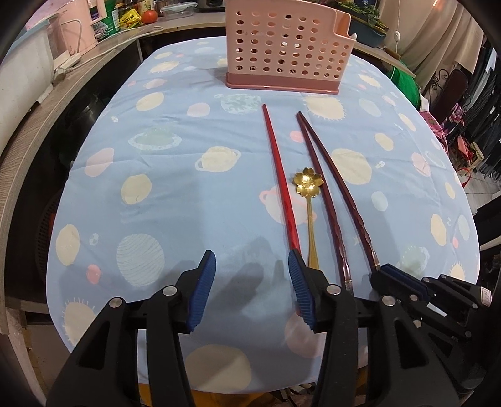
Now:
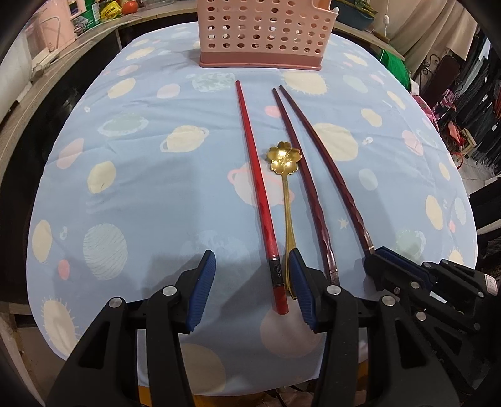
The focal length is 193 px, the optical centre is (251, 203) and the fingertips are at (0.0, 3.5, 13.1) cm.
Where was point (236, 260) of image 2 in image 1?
[266, 270]
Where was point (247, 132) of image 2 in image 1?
[275, 156]
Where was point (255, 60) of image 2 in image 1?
[279, 84]
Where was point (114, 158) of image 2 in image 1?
[148, 172]
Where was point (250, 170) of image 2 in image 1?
[279, 191]
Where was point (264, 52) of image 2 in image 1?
[287, 77]
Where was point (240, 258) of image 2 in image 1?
[270, 268]
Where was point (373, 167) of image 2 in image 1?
[384, 190]
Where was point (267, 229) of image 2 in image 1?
[294, 244]
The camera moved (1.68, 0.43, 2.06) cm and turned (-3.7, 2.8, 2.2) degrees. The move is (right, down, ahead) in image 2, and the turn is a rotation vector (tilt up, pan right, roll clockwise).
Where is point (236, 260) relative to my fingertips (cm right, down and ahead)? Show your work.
Same point in image 1: (266, 270)
Lens distortion: small
Without the rotation = (266, 270) rotated by (3.7, -2.8, -2.2) degrees = (259, 256)
Parallax in x = 259 - 236 = 23 px
Pixels from centre = 259 - 251 = 8 px
Depth = (focal length * move right - pixels from centre * move ahead) / parallax = (193 * 1.68 - 8 * 2.06) / 23 = (324.24 - 16.48) / 23 = 307.76 / 23 = 13.4 cm
Right of the camera: about -1.1 cm
Down from the camera: about 4.1 cm
Offset = (right, down, depth) - fingertips = (-1.1, 4.1, 13.4) - (0.0, 3.5, 13.1) = (-1.1, 0.6, 0.3) cm
Between the fingers? yes
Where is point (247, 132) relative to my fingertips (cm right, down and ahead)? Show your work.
Same point in image 1: (275, 156)
Lens distortion: small
Without the rotation = (275, 156) rotated by (3.7, -2.8, -2.2) degrees = (264, 142)
Parallax in x = 264 - 247 = 17 px
Pixels from centre = 264 - 251 = 13 px
Depth = (focal length * move right - pixels from centre * move ahead) / parallax = (193 * 1.68 - 13 * 2.06) / 17 = (324.24 - 26.78) / 17 = 297.46 / 17 = 17.5 cm
Right of the camera: about -0.4 cm
Down from the camera: about -6.7 cm
Offset = (right, down, depth) - fingertips = (-0.4, -6.7, 17.5) - (0.0, 3.5, 13.1) = (-0.4, -10.2, 4.4) cm
Between the fingers? no
